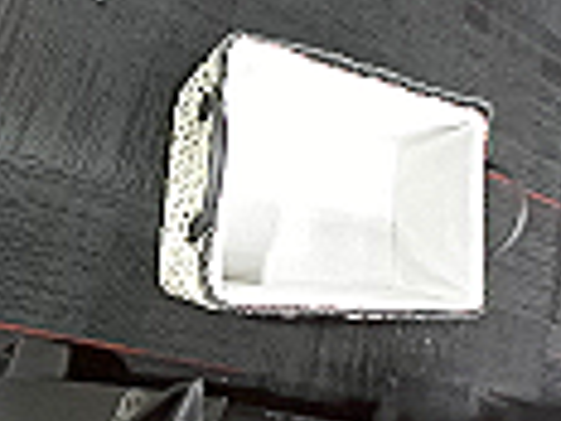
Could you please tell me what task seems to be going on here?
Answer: Possibly approaching or handling a container
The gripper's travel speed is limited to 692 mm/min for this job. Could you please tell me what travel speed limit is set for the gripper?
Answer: The gripper's travel speed is limited to 692 mm/min.
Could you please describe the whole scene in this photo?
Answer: An empty, box-shaped container with a white interior and a light, patterned outer side sits on a dark, streaky surface. Thin reddish lines appear on either side of it, and dark gripper-like parts are visible along the bottom edge. The image is blurry and the inside of the container is very bright.
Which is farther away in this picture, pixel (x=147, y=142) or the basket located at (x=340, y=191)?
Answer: The basket located at (x=340, y=191)
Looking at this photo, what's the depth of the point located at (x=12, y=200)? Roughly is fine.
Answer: About 49 cm
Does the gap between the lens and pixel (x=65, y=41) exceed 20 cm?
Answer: Yep
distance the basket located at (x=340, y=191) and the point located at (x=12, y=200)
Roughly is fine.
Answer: About 45 cm
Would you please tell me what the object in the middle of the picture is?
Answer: An empty basket or bin
